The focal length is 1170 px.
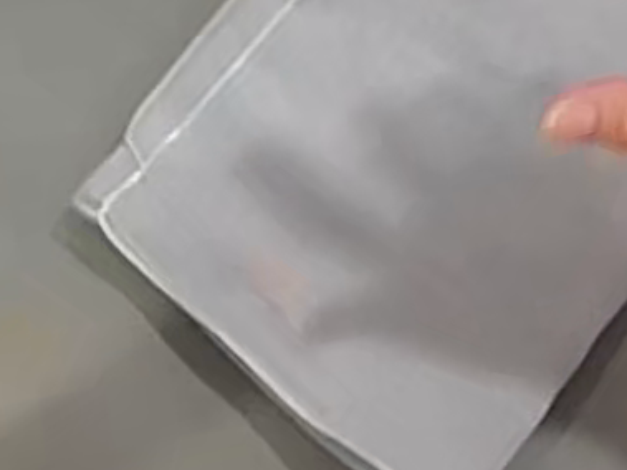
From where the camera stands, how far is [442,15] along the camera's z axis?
0.472 meters

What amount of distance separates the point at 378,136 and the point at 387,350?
0.294 feet

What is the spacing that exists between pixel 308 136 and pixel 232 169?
0.033 metres

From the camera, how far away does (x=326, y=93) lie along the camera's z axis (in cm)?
47.6

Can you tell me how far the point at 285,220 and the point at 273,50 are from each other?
71 millimetres

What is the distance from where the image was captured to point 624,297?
432mm

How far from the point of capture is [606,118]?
32.2 centimetres

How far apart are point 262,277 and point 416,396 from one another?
0.247 feet

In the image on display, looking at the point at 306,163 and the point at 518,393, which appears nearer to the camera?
the point at 518,393

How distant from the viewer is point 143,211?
45.9 cm

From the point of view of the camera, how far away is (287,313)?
44.5cm

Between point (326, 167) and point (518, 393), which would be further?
point (326, 167)

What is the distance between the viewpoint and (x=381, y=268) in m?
0.452

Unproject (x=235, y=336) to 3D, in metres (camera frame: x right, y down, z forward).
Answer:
(-0.028, 0.037, 0.438)

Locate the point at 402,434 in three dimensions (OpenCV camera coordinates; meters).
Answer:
(0.032, 0.071, 0.424)

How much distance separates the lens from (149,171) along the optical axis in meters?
0.464

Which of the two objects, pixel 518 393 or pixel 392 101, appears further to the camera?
pixel 392 101

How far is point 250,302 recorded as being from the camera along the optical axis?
0.447m

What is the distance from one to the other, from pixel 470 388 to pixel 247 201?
4.51 inches

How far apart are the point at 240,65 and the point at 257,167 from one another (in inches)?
1.68

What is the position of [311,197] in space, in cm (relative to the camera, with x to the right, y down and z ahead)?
(-0.1, -1.5, 46.7)
